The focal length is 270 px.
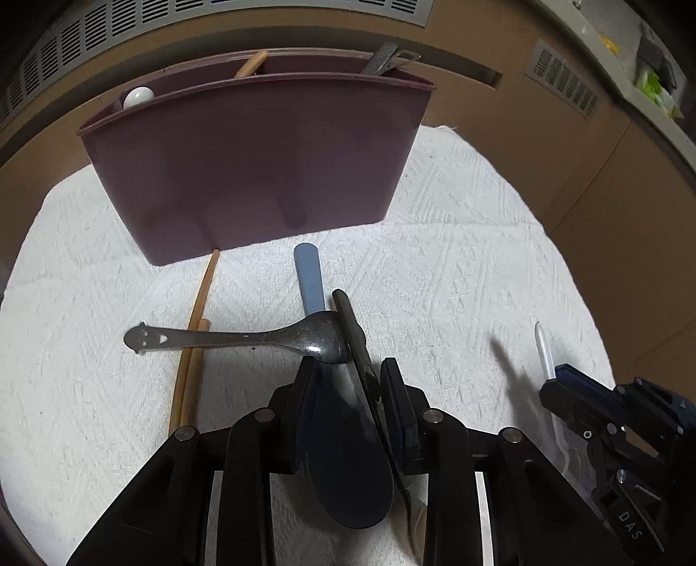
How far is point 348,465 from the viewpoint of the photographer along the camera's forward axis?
0.10 m

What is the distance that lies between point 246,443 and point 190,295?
0.11m

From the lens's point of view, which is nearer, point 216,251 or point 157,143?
point 157,143

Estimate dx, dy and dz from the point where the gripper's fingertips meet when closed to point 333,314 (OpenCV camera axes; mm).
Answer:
(-7, -24, 7)

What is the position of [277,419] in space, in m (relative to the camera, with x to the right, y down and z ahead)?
(-0.023, 0.040, 0.077)

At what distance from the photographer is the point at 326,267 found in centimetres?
16.2

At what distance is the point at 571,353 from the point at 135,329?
30.7 centimetres

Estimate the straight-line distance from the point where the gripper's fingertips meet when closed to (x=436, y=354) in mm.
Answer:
51

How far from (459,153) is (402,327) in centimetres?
25.5

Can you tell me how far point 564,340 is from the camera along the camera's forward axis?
0.16m

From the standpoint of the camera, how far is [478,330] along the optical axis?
0.512ft

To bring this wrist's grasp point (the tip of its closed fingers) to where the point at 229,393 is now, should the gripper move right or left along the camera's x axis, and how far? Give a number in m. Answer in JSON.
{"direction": "left", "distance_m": 0.058}

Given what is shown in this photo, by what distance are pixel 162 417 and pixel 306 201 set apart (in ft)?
0.47

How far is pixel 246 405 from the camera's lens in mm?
114

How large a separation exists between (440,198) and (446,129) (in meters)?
0.19

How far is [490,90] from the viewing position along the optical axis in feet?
0.89

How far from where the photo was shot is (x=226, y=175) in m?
0.11

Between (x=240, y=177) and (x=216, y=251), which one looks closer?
(x=240, y=177)

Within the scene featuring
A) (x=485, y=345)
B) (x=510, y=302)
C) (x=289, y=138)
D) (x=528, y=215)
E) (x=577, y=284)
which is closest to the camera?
(x=289, y=138)

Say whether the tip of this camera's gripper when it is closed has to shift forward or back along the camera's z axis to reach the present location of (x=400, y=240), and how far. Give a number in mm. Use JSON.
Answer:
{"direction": "forward", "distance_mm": 52}

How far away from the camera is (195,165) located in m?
0.10

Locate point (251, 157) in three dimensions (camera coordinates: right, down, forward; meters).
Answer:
(-0.047, -0.066, 0.110)

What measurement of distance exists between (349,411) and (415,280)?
9.1 centimetres

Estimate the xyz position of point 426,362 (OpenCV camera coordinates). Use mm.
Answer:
(43, 38, 140)

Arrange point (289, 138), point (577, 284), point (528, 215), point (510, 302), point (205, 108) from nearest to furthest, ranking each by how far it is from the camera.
point (205, 108) → point (289, 138) → point (510, 302) → point (528, 215) → point (577, 284)

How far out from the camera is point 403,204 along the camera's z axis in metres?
0.20

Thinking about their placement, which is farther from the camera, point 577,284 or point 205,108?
point 577,284
